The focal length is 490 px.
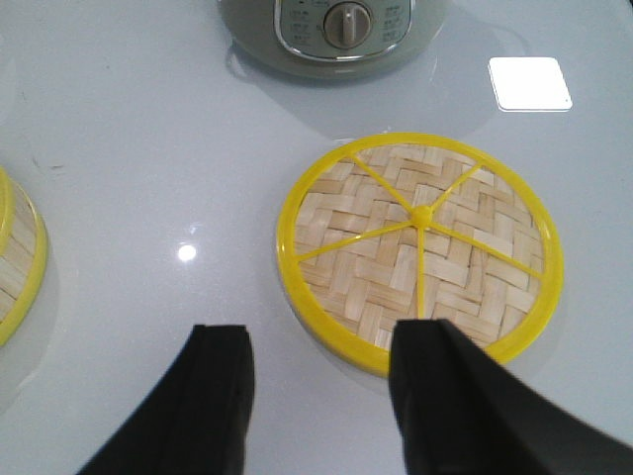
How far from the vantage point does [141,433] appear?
0.076 meters

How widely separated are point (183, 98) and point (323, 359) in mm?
301

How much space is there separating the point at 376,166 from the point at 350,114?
0.311ft

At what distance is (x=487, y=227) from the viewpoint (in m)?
0.375

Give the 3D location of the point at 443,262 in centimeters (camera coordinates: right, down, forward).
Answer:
(9.5, 2.7, 35.4)

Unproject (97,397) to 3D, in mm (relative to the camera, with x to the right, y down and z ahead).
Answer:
(-149, 118, 339)

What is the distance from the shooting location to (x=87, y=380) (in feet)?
1.133

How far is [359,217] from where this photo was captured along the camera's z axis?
14.91 inches

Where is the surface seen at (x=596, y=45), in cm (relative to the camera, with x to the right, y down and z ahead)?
(31.1, -19.9, 53.9)

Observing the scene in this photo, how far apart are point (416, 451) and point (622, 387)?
33.7 centimetres

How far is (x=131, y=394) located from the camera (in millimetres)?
341

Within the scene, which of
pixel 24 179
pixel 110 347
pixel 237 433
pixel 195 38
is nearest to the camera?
pixel 237 433

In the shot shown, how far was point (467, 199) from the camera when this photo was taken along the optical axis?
388mm

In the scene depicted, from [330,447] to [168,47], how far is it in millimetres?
438

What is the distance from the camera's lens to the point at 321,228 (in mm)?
382

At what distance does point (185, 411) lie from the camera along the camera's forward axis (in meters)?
0.080

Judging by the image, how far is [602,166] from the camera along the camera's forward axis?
0.450 metres

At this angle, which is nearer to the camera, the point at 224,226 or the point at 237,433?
the point at 237,433

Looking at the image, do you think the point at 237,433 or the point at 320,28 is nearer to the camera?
the point at 237,433

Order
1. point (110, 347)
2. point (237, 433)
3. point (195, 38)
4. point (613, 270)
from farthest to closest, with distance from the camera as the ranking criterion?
point (195, 38) → point (613, 270) → point (110, 347) → point (237, 433)

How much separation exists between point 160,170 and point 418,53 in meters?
0.300

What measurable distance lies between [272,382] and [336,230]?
0.122 m

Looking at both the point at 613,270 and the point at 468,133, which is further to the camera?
the point at 468,133
